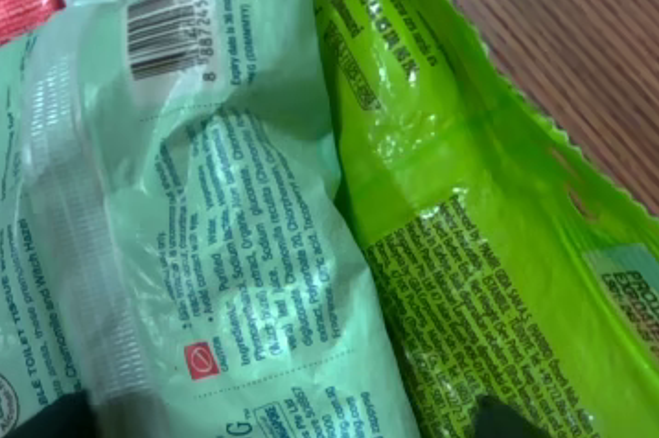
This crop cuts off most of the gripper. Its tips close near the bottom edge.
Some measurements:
Relative to the gripper, the packet at (183, 300) is on the left.
As far as I can tell, the packet at (183, 300) is 9 cm from the camera.
The gripper-frame vertical offset from the gripper line to the packet at (183, 300) comes out to 2 cm up.
